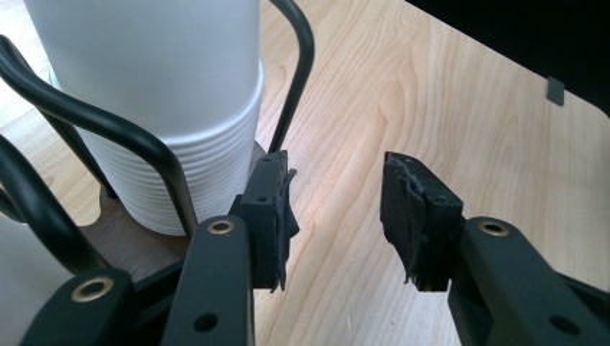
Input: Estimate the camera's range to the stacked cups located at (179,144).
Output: 10.6 cm
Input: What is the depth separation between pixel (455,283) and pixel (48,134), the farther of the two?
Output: 12.7 cm
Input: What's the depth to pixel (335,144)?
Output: 25.7 cm
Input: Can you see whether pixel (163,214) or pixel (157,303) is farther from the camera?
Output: pixel (163,214)
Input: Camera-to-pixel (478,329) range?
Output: 6.7 cm
